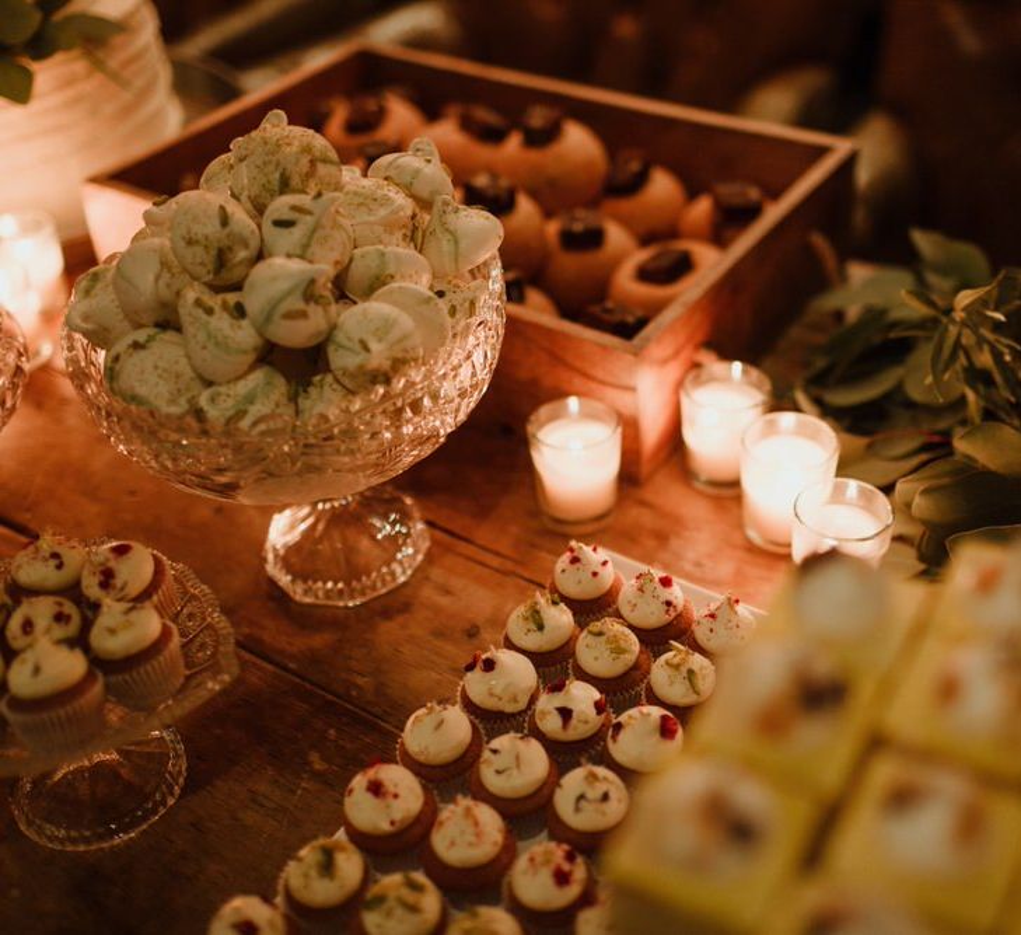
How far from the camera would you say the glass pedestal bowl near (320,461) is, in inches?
roughly 31.5 inches

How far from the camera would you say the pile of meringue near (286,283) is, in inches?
roughly 30.3 inches

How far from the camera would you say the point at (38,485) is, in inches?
roughly 40.0 inches

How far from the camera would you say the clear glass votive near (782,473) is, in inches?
roughly 35.2 inches

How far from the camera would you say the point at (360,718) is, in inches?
roughly 33.5 inches

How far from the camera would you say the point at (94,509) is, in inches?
roughly 39.3 inches

